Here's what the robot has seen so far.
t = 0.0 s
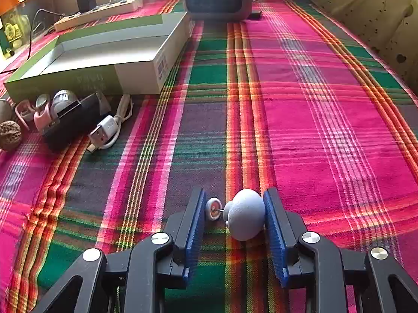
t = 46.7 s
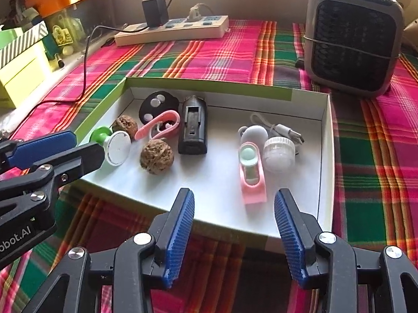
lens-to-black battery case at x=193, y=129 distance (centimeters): 20.8
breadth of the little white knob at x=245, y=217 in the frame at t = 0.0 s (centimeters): 2.0
